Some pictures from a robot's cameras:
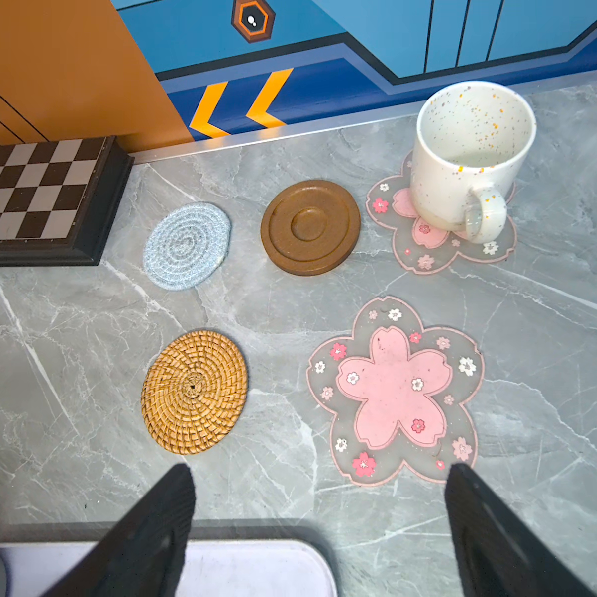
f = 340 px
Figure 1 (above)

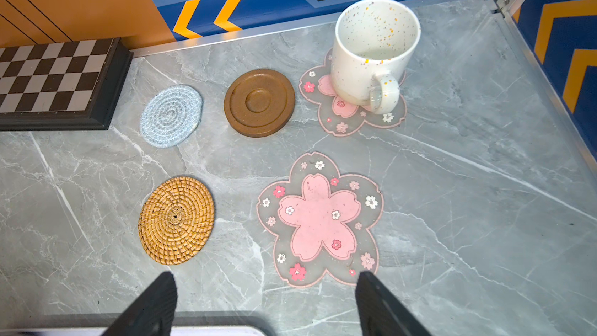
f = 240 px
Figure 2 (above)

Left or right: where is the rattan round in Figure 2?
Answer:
left
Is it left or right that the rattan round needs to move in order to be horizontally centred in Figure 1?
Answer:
right
